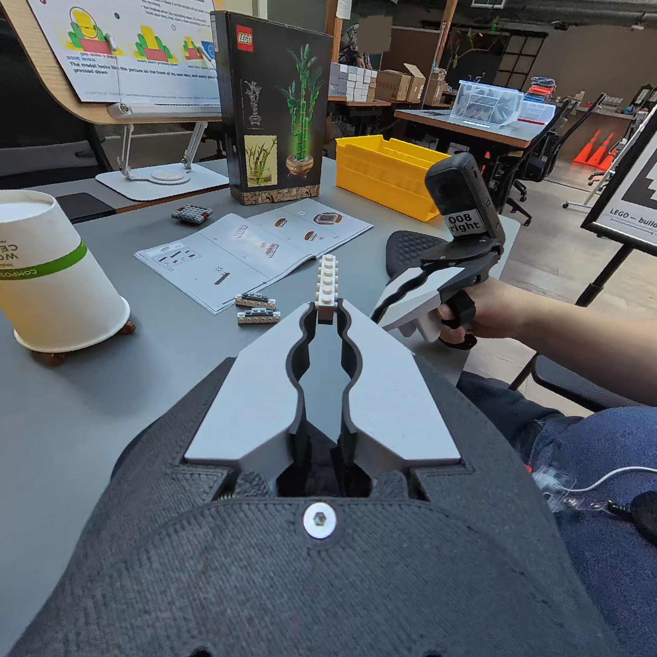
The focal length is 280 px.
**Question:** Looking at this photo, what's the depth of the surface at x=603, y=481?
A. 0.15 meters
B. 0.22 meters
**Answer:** B.

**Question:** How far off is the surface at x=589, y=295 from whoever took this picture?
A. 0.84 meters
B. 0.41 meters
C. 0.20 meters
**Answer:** A.

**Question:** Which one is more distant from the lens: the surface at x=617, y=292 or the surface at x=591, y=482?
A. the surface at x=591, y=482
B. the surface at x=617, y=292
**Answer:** B.

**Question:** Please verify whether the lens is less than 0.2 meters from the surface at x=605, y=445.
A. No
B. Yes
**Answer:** A.

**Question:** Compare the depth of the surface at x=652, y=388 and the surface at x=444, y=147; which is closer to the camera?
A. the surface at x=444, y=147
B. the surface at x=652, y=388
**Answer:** B.

